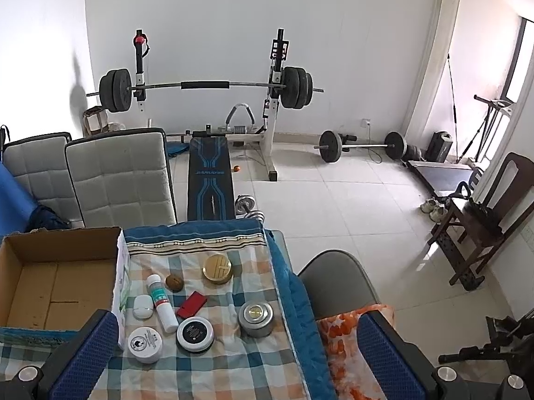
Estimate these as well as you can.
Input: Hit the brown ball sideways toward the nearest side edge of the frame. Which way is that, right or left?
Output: left
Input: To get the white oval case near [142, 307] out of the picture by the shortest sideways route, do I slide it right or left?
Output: left
